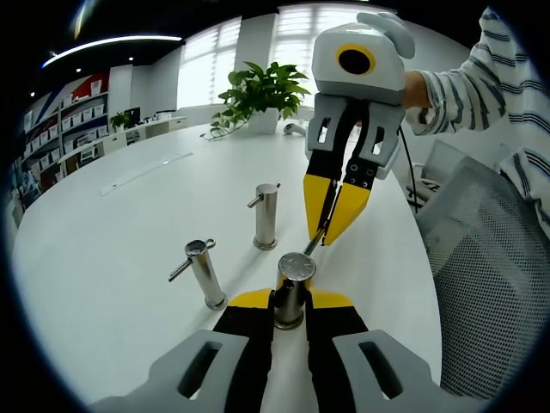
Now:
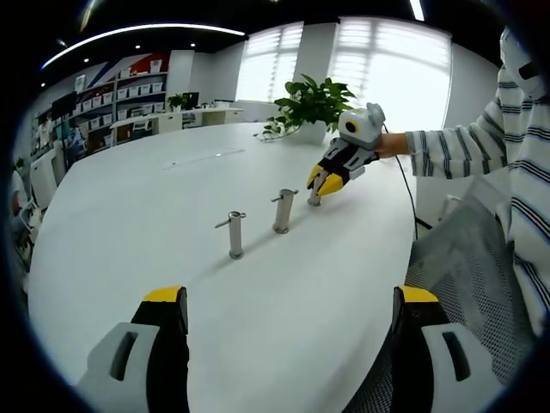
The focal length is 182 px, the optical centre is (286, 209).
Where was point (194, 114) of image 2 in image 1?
[138, 131]
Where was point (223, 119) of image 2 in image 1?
[167, 129]
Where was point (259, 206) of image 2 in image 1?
[228, 217]
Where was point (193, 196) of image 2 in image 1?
[139, 222]
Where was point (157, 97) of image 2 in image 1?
[100, 121]
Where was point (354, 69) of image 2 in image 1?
[296, 56]
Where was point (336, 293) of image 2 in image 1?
[372, 311]
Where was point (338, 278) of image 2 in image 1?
[365, 290]
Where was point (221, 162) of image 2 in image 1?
[168, 171]
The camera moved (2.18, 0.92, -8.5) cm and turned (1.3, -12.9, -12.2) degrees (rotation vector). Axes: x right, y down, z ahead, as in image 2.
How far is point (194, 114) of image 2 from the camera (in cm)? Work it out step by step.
Match in image 1: (138, 131)
Lens distortion: too large to triangulate
Estimated depth: about 344.1 cm
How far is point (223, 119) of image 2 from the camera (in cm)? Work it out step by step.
Match in image 1: (167, 129)
Lens distortion: too large to triangulate
Estimated depth: about 282.7 cm
